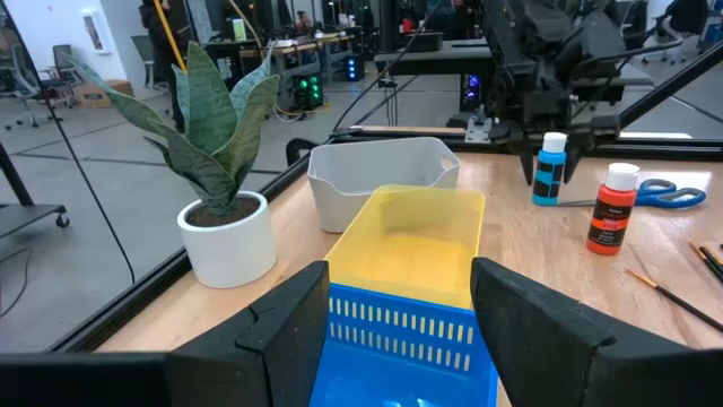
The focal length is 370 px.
Q1. From the camera's view, is the blue bottle located at (550, 158) to the left of my hand?
A1. Nope

Q2. Would a leftward move of the gripper carry it toward the blue tray located at (404, 355)?
A2. Nope

Q3. Toward the blue bottle located at (550, 158): does the blue tray located at (404, 355) go closer to the camera or farther from the camera?
A3. Farther

